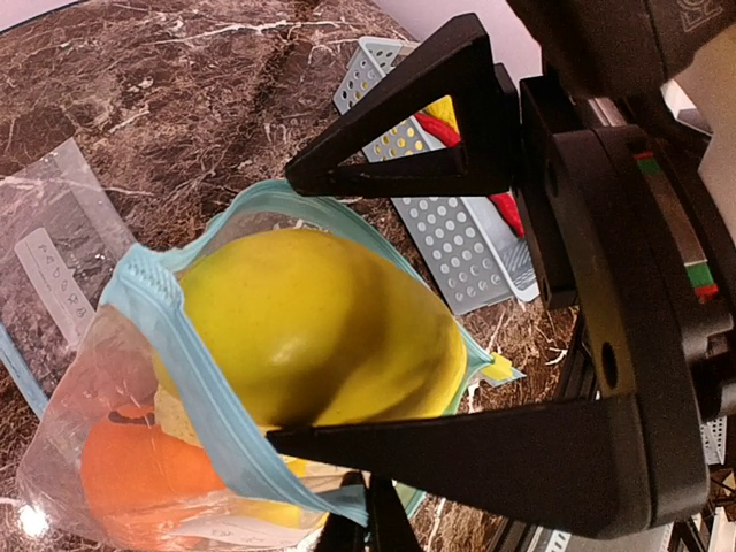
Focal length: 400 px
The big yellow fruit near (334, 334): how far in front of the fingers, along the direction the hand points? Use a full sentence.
Projected onto the approach axis, the distance from the fingertips to the big yellow fruit near (334, 334) comes to 14 mm.
